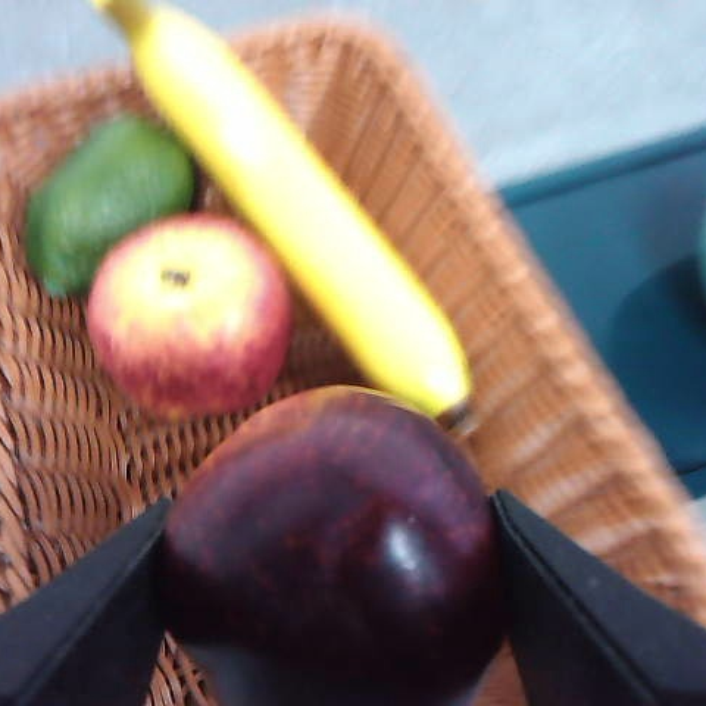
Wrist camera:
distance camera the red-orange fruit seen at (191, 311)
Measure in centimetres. Roughly 21.3 cm.
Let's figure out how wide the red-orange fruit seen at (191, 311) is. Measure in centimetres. Roughly 6.7 cm.
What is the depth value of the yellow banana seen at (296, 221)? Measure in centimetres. Roughly 25.4 cm.
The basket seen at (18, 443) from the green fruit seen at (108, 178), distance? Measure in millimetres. Roughly 104 mm.
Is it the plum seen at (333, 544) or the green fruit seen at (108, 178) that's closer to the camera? The plum.
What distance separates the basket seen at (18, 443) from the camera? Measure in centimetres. Roughly 21.4 cm.
